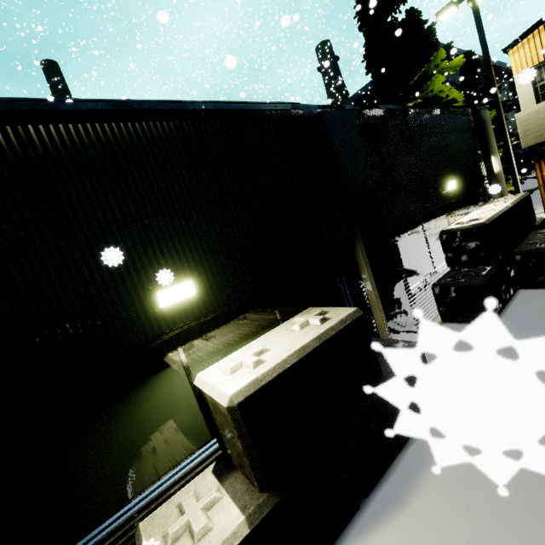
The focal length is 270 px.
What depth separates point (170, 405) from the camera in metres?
3.25

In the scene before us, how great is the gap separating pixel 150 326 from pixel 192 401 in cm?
111

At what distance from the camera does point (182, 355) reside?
3.35 m

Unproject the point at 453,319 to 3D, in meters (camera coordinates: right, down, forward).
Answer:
(4.04, 1.06, 6.09)

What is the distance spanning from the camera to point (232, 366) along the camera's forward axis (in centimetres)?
280

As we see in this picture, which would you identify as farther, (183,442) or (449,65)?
(449,65)

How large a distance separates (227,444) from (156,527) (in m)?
0.91

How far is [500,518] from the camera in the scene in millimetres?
2512

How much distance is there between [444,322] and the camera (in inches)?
246

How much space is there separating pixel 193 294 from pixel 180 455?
6.35 ft

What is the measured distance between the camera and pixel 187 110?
3342mm

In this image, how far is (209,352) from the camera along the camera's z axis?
11.7 feet

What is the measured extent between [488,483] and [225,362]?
9.88 ft

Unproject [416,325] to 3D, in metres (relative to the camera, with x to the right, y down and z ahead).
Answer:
(3.26, 1.20, 6.16)

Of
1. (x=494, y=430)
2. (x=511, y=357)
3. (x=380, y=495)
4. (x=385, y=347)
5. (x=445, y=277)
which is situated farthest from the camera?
(x=445, y=277)

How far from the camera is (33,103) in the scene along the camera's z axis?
98.0 inches

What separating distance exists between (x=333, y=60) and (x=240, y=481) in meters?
51.0

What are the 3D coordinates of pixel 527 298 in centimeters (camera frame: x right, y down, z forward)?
(569, 58, 607)

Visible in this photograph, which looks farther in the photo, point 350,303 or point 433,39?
point 433,39

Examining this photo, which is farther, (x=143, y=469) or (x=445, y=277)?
(x=445, y=277)

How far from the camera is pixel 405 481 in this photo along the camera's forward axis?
311 cm

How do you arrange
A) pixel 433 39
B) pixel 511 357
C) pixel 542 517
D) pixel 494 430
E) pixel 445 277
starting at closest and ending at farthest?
pixel 494 430 < pixel 542 517 < pixel 511 357 < pixel 445 277 < pixel 433 39

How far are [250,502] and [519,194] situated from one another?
10259 mm
